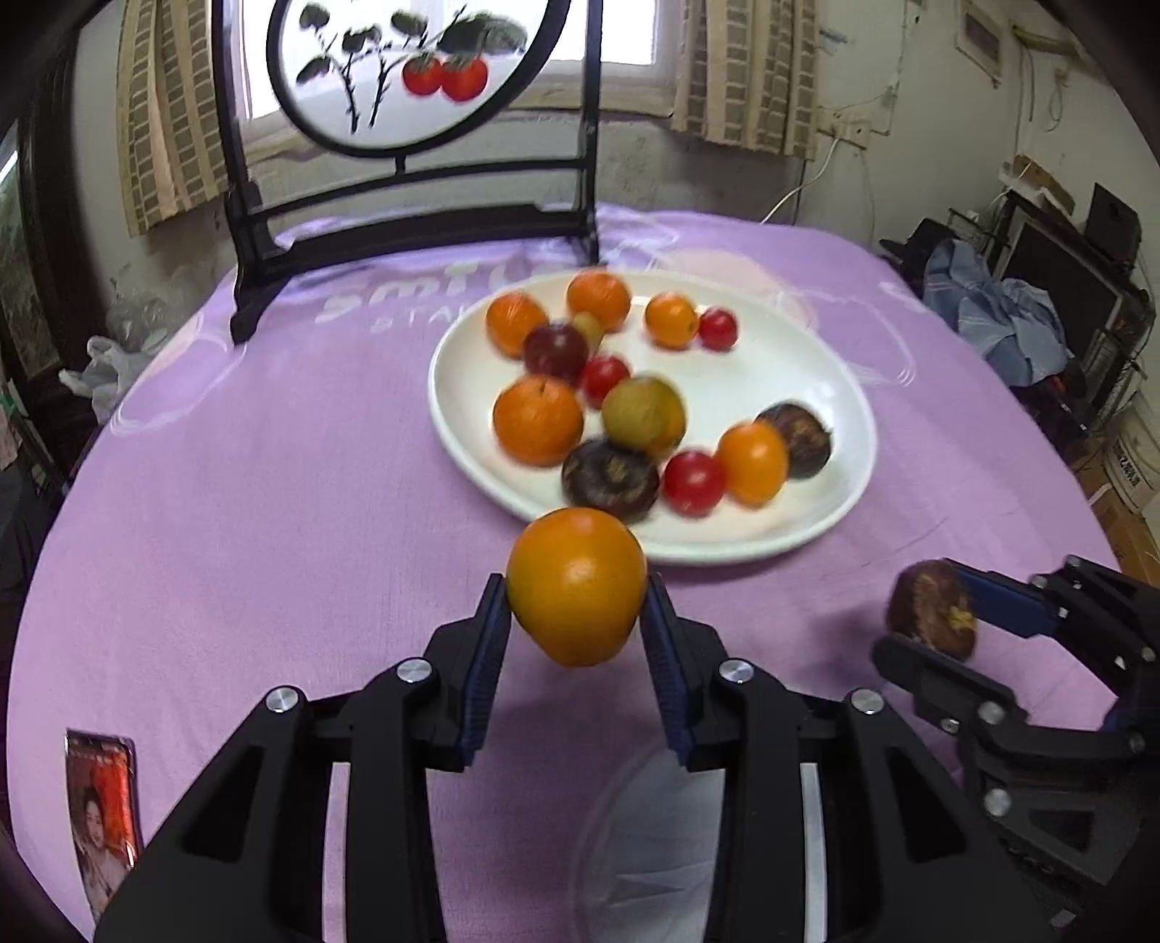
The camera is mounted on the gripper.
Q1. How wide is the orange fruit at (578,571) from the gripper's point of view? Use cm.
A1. 3.6 centimeters

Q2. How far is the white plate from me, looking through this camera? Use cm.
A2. 28.7 centimeters

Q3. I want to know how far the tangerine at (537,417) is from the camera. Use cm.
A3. 20.0 centimeters

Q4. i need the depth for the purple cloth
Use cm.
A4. 19.8 centimeters

